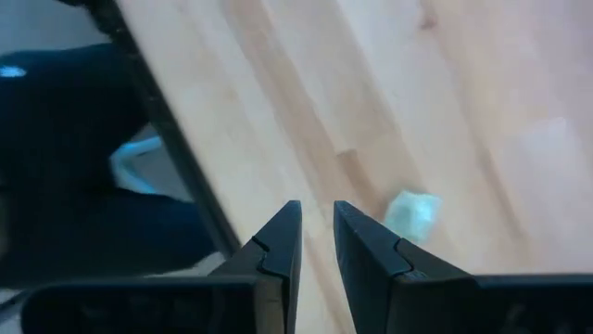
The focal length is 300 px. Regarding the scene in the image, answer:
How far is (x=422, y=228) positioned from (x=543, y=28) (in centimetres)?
13.5

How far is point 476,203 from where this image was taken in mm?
192

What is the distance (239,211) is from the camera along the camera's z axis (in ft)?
0.76

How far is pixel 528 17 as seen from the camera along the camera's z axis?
169 mm

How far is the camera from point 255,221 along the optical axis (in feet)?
0.75

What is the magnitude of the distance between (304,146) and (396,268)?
0.15m

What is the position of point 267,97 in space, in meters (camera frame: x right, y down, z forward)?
(-0.019, -0.047, 0.211)

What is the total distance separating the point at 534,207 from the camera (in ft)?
0.61

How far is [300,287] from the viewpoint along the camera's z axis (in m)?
0.23

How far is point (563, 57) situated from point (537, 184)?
7.4cm

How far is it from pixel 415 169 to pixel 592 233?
0.357 feet

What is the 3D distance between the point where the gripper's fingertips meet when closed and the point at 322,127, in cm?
10.7

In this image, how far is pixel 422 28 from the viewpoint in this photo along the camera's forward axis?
18.2 cm

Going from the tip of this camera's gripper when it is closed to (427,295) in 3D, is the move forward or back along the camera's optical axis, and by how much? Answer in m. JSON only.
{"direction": "back", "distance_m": 0.059}

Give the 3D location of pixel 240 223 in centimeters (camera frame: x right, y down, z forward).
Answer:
(-4.2, 4.5, 23.3)

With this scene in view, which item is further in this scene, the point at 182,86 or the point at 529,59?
the point at 182,86

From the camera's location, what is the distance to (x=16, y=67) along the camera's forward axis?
258 millimetres

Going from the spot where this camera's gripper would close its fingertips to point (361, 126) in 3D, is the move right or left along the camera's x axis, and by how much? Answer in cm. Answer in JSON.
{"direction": "right", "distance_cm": 3.4}

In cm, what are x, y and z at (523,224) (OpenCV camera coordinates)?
(14.4, 3.8, 18.8)

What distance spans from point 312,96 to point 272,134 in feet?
0.13

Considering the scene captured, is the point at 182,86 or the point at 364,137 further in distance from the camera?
the point at 182,86

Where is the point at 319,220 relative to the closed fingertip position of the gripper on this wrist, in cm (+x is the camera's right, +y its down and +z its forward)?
(0.7, 2.1, 10.9)

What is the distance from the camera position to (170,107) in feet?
0.75

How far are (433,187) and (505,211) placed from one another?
1.80 inches
